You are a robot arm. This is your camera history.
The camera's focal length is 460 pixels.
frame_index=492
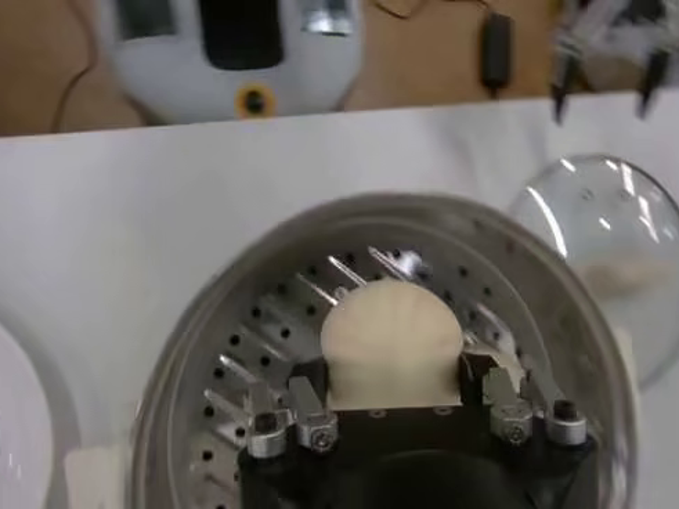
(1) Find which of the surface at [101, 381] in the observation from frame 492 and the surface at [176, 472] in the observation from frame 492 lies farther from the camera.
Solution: the surface at [101, 381] in the observation from frame 492
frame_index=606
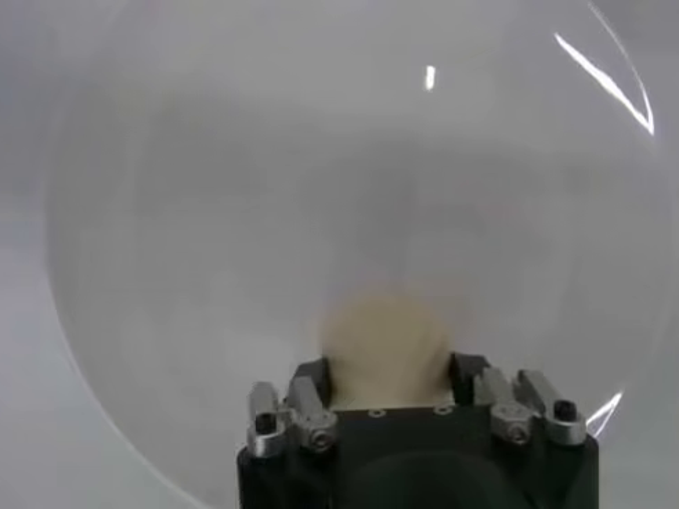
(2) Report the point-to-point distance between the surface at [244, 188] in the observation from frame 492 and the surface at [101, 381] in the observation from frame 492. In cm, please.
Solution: about 22.2 cm
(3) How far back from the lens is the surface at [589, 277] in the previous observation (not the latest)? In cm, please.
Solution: about 49.0 cm
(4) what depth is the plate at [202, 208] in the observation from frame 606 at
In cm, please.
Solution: about 23.7 cm
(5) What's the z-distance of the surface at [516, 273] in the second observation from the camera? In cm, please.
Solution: about 24.9 cm
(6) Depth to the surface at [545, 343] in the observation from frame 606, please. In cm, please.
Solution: about 24.8 cm
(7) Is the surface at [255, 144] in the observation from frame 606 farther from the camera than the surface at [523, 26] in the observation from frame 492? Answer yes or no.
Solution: no
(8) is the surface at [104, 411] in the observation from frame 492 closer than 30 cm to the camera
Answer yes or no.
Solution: no
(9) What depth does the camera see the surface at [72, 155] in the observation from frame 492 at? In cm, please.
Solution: about 43.5 cm
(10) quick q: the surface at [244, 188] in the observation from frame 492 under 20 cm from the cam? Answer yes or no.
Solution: no
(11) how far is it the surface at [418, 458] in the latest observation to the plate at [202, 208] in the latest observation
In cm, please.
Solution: about 16.3 cm
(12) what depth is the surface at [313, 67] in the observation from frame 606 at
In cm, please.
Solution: about 24.2 cm
